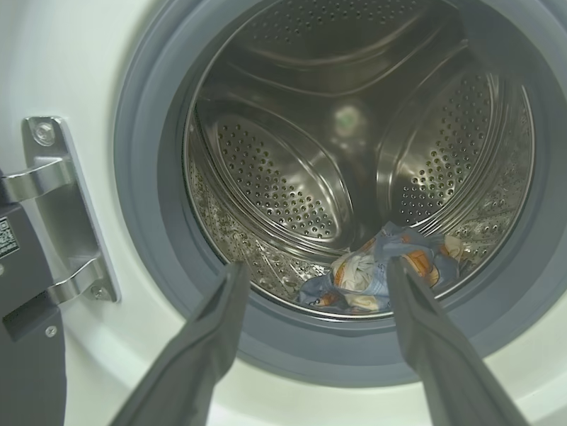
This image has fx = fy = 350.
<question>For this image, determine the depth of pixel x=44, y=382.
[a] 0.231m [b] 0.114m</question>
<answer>a</answer>
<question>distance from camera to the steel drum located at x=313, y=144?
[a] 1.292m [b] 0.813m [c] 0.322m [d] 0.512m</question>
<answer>d</answer>
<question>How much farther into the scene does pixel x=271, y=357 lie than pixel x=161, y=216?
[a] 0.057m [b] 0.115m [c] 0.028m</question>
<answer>a</answer>
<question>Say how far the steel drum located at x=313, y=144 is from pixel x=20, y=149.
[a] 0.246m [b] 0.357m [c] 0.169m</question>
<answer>b</answer>
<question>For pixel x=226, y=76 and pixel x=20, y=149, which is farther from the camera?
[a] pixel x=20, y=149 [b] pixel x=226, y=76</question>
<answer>b</answer>
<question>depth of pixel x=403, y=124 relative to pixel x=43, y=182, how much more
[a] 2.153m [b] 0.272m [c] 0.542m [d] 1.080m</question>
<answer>b</answer>
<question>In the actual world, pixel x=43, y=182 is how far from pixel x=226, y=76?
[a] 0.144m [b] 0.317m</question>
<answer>b</answer>
